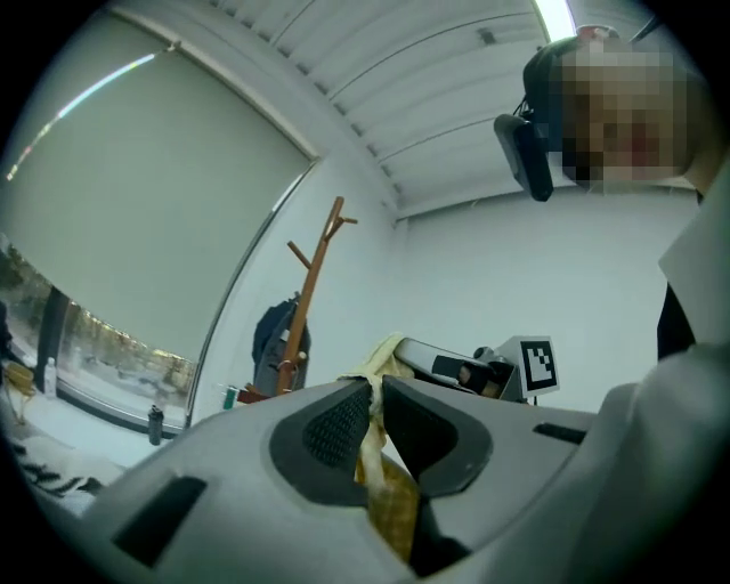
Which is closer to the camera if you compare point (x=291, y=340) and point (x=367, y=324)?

point (x=291, y=340)

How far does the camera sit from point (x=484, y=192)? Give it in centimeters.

roughly 137.4 centimeters

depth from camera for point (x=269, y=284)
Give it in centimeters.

roughly 78.2 centimeters

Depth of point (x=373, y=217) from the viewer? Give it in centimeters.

roughly 149.0 centimeters

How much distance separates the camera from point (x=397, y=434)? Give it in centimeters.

roughly 8.5 centimeters

